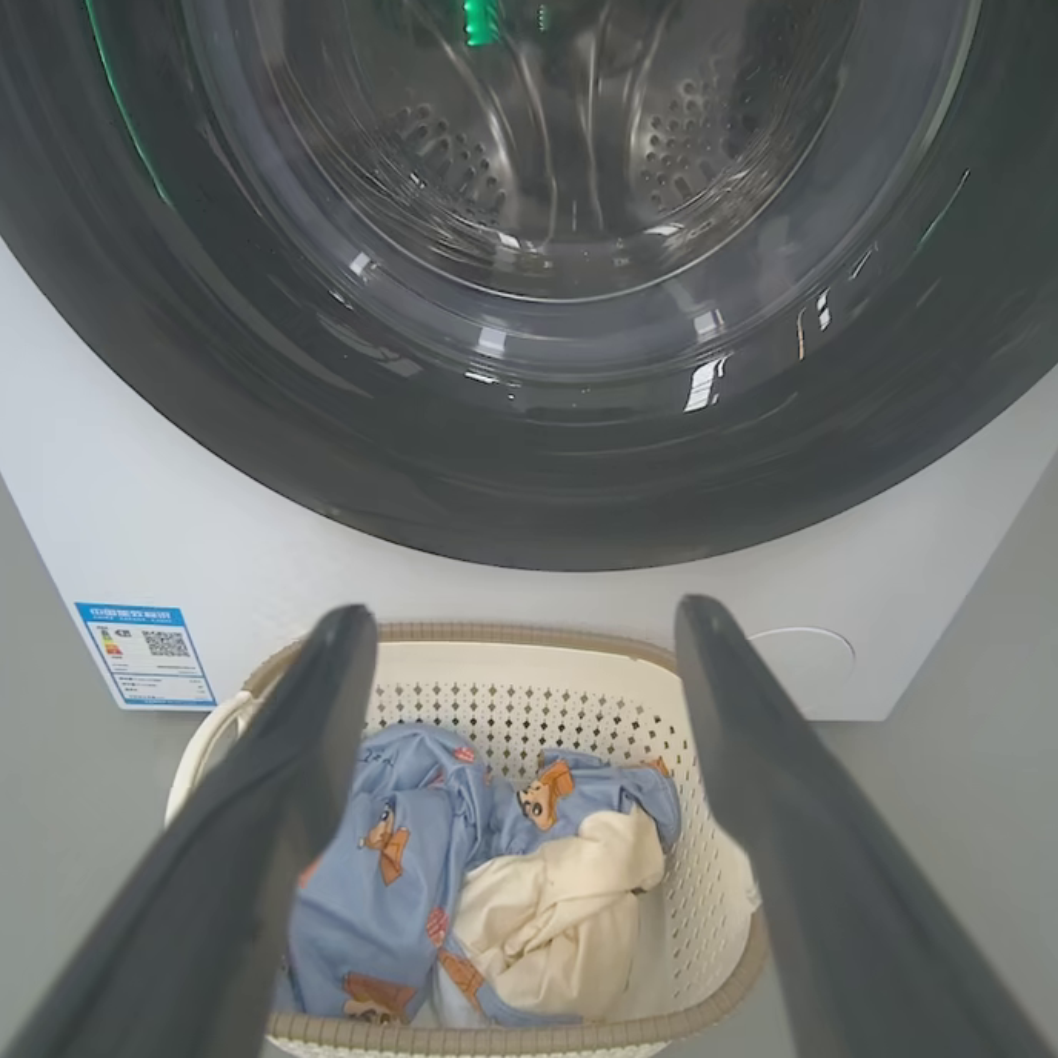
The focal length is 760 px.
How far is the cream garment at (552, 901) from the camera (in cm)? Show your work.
Real size ≈ 9.9 cm
Opposite edges: (468, 874), (638, 930)
Size in the image = sqrt((638 - 468)^2 + (930 - 874)^2) = 179 px
Depth = focal length * real size / size in the image = 760 * 9.9 / 179 = 42.0 cm
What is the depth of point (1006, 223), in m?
0.295
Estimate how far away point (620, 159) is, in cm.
35.9
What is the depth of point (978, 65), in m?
0.272
